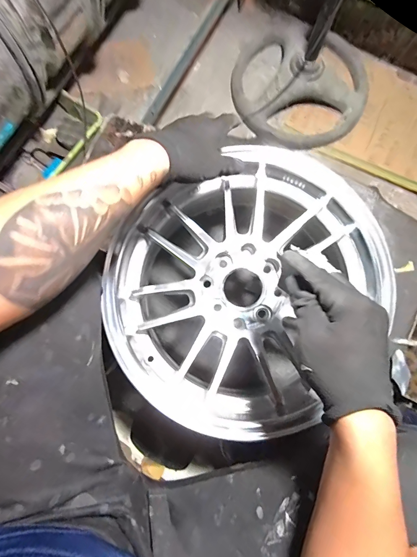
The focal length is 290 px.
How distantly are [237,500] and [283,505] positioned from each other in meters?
0.06

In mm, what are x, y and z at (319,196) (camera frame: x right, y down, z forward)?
(169, -125, 450)

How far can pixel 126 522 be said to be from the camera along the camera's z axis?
0.35 m

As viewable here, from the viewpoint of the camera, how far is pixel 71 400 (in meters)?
0.33

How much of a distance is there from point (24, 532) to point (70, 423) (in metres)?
0.11

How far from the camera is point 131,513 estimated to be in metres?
0.35

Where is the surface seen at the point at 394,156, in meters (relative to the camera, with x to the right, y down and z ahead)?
(0.555, -0.363, 0.878)

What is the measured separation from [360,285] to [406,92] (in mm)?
850

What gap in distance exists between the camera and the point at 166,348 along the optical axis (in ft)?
1.99

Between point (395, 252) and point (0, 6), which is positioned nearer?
point (0, 6)

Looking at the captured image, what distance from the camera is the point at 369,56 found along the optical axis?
94.4 centimetres

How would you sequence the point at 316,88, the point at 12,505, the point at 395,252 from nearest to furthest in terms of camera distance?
the point at 12,505 < the point at 395,252 < the point at 316,88

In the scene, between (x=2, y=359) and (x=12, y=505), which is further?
(x=12, y=505)

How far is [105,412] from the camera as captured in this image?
0.40 m

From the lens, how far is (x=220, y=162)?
1.192 ft

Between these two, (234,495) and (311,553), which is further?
(234,495)

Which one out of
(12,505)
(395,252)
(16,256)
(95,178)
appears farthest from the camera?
(395,252)

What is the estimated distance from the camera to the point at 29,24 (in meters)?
0.56

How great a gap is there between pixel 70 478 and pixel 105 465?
49 mm

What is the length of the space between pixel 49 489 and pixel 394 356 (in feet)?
1.95

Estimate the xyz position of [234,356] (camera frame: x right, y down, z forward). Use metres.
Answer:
(0.051, 0.152, 0.572)

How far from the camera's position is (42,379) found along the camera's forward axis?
0.30m

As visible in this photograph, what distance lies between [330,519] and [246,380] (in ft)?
1.08
